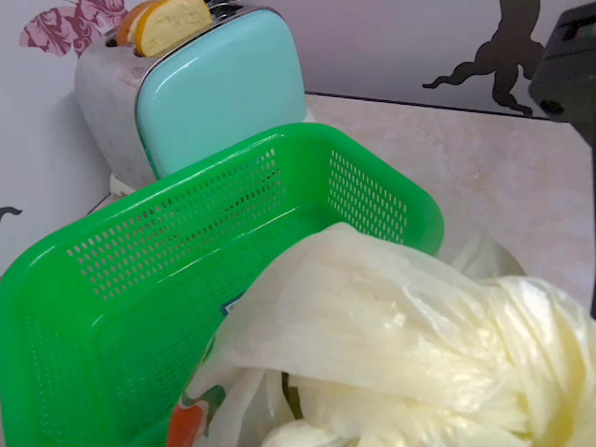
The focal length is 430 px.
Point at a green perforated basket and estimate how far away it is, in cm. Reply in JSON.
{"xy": [108, 307], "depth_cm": 48.0}
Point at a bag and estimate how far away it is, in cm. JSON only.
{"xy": [449, 372], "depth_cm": 7.8}
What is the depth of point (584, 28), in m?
0.133
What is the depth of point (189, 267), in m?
0.515
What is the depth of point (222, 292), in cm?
48.4
